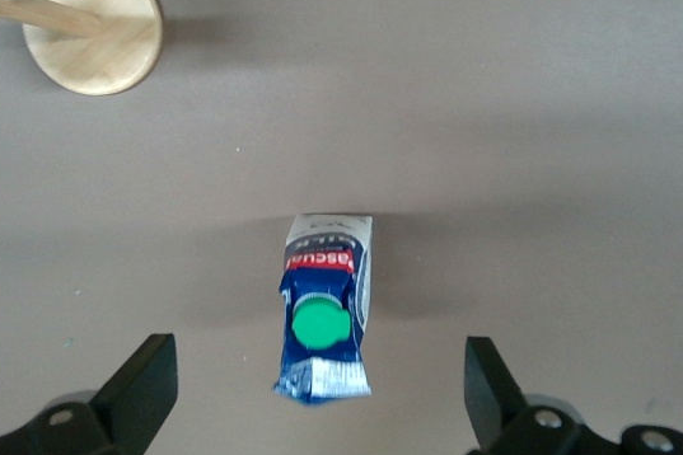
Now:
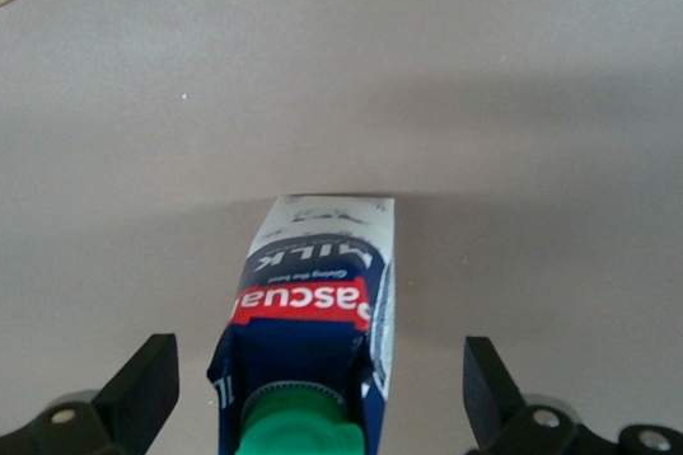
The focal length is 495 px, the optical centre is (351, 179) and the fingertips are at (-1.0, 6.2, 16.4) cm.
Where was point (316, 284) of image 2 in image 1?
[327, 253]
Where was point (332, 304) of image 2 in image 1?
[336, 262]
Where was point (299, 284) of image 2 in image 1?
[319, 253]
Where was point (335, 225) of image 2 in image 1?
[335, 228]
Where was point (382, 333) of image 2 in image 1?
[362, 293]
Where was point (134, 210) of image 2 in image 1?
[199, 223]
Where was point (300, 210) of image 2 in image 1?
[313, 221]
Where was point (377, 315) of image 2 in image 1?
[359, 279]
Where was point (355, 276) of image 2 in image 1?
[347, 249]
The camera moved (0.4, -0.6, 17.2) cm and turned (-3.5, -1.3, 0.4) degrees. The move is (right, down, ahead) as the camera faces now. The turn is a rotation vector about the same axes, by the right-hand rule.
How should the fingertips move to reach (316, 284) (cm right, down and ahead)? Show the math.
Same point in image 1: (327, 253)
Lens distortion: small
Corrected for the turn = (327, 253) rotated by (3.5, 1.3, -0.4) degrees = (339, 222)
Disparity in y = 222 − 284 = -62 px
Pixels from centre = 222 − 179 = 43 px
Depth = (focal length × move down − pixels from centre × move ahead) / disparity = (495 × (-0.6) − 43 × 17.2) / (-62) = (-297 − 739.6) / (-62) = -1036.6 / (-62) = 16.7 cm
Right of the camera = (x − centre x) × depth / focal length = (316 − 351) × 16.7 / 495 = -1.2 cm
Down from the camera = (y − centre y) × depth / focal length = (284 − 179) × 16.7 / 495 = 3.5 cm
From the fingertips = (right, down, depth) − fingertips = (-1.2, 3.5, 16.7) − (-1.0, 6.2, 16.4) = (-0.2, -2.7, 0.3) cm
Between the fingers? no
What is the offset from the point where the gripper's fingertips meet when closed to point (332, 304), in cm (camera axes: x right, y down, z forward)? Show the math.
Same point in image 1: (336, 262)
Lens distortion: small
Corrected for the turn = (336, 262) rotated by (3.5, 1.3, -0.4) degrees = (348, 231)
Disparity in y = 231 − 304 = -73 px
Pixels from centre = 231 − 179 = 52 px
Depth = (focal length × move down − pixels from centre × move ahead) / disparity = (495 × (-0.6) − 52 × 17.2) / (-73) = (-297 − 894.4) / (-73) = -1191.4 / (-73) = 16.3 cm
Right of the camera = (x − centre x) × depth / focal length = (332 − 351) × 16.3 / 495 = -0.6 cm
Down from the camera = (y − centre y) × depth / focal length = (304 − 179) × 16.3 / 495 = 4.1 cm
From the fingertips = (right, down, depth) − fingertips = (-0.6, 4.1, 16.3) − (-1.0, 6.2, 16.4) = (0.4, -2.1, -0.1) cm
Between the fingers? no
